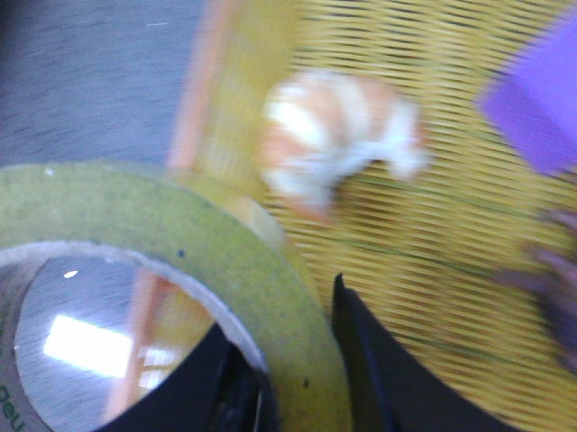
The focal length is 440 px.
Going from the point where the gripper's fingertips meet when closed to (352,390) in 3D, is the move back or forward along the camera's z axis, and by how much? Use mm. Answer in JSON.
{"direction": "back", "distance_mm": 26}

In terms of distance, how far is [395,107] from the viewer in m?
0.252

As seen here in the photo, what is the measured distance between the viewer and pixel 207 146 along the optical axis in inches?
9.67

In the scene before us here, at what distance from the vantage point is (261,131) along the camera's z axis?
273 millimetres

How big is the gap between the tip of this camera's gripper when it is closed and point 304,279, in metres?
0.029

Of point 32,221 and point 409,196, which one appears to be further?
point 409,196

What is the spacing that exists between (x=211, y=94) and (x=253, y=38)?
0.044m

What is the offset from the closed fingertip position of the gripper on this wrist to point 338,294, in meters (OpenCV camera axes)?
(0.010, -0.010, -0.006)

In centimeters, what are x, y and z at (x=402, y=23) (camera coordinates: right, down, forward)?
(7.7, -12.0, 29.6)

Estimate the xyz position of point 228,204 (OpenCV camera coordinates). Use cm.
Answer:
(-1.2, 0.0, 9.3)

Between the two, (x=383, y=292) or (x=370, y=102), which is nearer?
(x=370, y=102)

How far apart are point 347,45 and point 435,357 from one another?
20.6 centimetres

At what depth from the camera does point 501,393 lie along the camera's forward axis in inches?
10.55

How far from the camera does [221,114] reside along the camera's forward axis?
0.248 metres

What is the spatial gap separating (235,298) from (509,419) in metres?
0.254

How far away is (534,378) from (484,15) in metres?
0.226

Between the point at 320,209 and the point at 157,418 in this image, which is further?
the point at 320,209

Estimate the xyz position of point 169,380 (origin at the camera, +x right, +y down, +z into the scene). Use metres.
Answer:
(-0.020, 0.030, 0.076)

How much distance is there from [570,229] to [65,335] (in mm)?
325

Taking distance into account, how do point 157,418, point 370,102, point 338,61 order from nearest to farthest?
point 157,418 < point 370,102 < point 338,61

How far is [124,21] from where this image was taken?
12.92 inches

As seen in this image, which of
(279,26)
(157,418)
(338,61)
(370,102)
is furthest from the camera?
(338,61)

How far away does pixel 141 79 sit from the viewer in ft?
1.047

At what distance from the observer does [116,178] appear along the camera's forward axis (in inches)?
3.18

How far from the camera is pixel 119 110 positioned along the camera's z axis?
0.315 meters

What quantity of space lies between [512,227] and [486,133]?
63 millimetres

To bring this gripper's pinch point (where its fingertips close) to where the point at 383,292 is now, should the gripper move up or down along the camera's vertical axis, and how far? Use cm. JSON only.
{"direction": "down", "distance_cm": 2.3}
